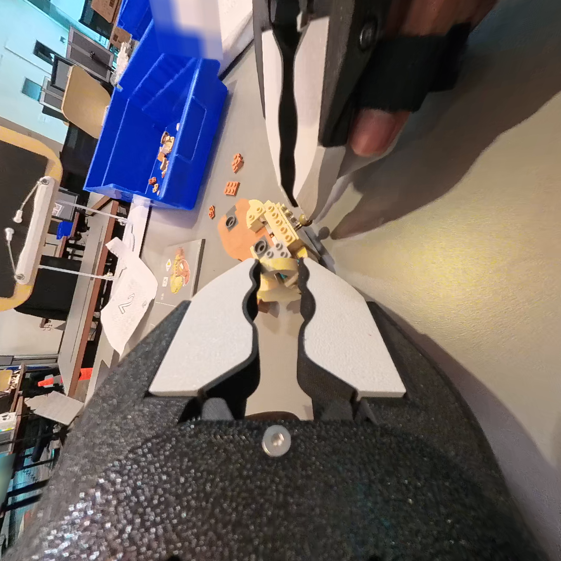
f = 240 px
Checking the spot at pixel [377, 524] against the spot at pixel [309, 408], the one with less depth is the spot at pixel [377, 524].
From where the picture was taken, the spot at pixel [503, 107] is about 0.12 meters away.
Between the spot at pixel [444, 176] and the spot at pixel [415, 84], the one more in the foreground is the spot at pixel [415, 84].
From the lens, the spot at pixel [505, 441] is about 0.10 meters away.
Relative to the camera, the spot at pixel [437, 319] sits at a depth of 0.12 meters.
